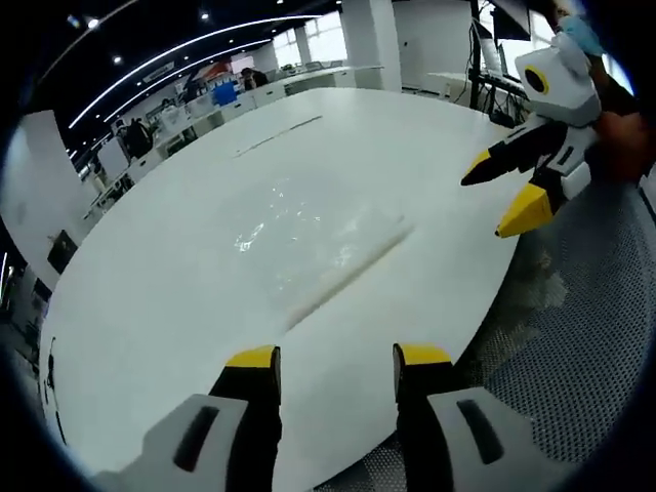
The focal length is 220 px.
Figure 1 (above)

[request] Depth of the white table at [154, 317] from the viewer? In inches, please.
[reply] 8.3 inches
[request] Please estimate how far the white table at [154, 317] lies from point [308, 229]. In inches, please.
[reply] 9.9 inches
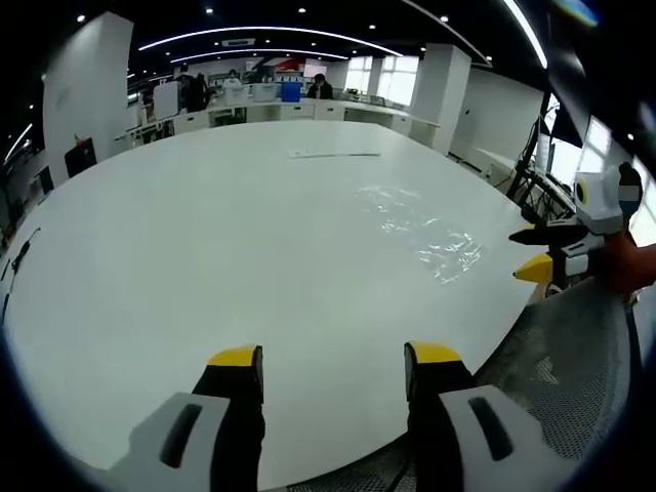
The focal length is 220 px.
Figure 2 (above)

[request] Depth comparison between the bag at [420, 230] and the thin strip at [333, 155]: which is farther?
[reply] the thin strip
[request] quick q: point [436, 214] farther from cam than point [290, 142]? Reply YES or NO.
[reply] NO
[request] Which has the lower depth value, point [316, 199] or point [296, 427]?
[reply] point [296, 427]
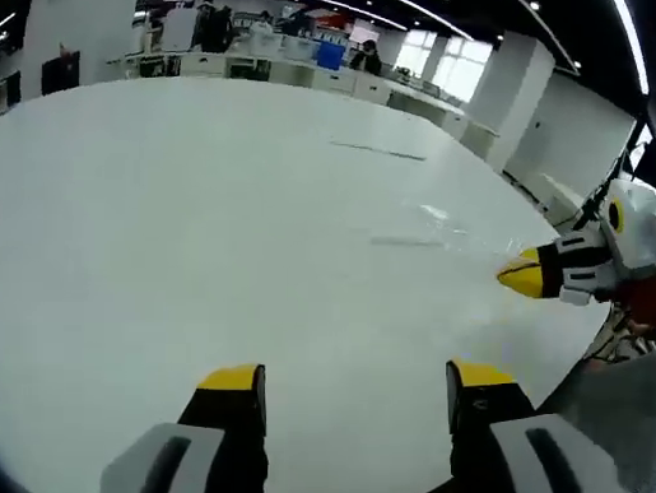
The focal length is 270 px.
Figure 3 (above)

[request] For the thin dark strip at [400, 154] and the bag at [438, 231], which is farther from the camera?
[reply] the thin dark strip
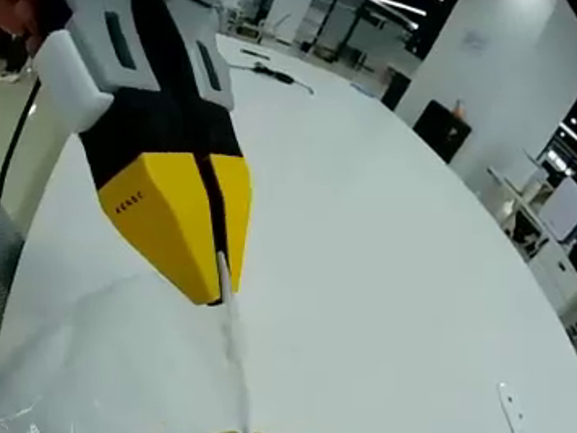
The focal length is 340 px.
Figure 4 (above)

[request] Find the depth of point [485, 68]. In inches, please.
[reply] 80.0 inches
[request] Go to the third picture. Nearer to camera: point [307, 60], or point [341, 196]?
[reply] point [341, 196]
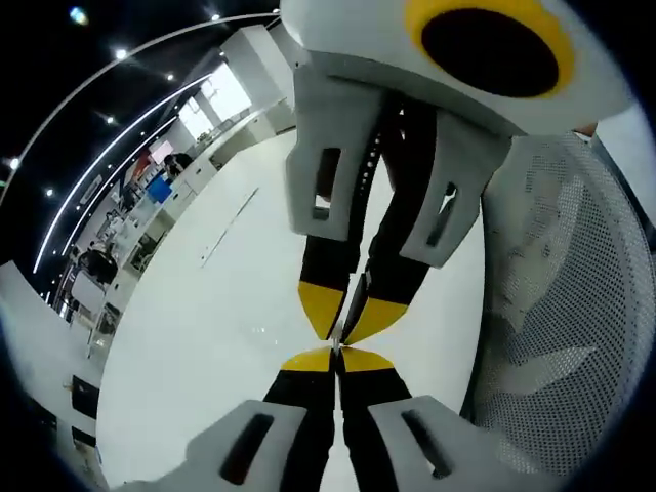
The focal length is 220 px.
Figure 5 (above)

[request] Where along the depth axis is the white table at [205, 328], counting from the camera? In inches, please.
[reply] 13.7 inches
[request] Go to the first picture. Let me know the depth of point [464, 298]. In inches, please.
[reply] 6.8 inches
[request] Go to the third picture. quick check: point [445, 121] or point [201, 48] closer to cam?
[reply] point [201, 48]
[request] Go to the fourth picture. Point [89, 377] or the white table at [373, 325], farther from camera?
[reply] the white table at [373, 325]
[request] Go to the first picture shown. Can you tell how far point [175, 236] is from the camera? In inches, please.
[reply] 12.2 inches
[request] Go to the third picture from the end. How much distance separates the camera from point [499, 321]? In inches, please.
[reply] 11.4 inches
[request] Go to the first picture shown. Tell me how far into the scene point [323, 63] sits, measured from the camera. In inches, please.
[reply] 132.3 inches
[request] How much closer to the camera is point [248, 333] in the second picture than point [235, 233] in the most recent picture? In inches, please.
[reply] 12.7 inches
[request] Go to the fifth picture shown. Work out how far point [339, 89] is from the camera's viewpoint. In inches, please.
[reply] 2.4 inches
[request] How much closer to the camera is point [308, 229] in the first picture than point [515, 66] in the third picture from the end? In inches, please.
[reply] 92.3 inches
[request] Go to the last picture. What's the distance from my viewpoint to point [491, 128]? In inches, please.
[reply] 2.1 inches
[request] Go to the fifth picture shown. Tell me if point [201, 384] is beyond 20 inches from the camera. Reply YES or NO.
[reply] NO
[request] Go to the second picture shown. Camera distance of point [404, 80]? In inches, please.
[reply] 145.9 inches
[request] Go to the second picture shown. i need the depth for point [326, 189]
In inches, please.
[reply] 16.4 inches
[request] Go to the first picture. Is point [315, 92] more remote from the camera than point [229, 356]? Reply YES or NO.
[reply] YES
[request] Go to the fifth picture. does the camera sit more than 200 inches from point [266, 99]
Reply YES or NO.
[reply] NO
